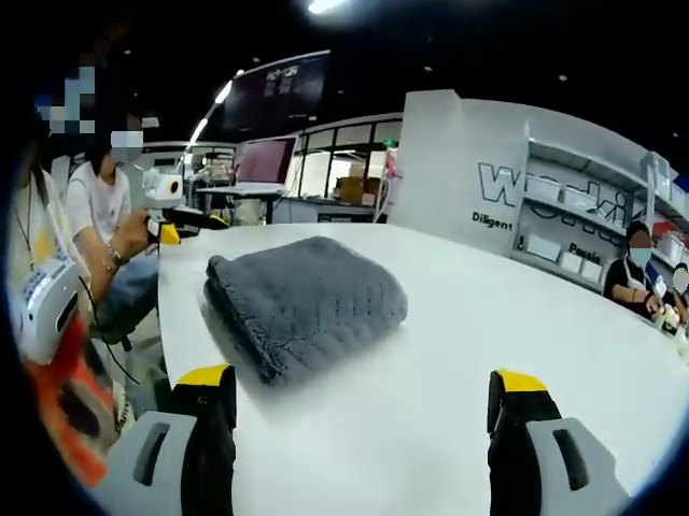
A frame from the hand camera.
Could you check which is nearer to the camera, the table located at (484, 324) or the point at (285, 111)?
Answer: That would be the table located at (484, 324).
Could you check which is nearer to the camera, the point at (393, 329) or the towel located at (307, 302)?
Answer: That would be the towel located at (307, 302).
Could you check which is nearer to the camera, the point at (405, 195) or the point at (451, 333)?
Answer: That would be the point at (451, 333).
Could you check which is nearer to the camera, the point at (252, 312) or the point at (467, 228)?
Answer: That would be the point at (252, 312).
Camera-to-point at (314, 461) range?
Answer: Somewhere near 4 inches.
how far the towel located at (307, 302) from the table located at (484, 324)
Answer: Estimated: 10 inches.
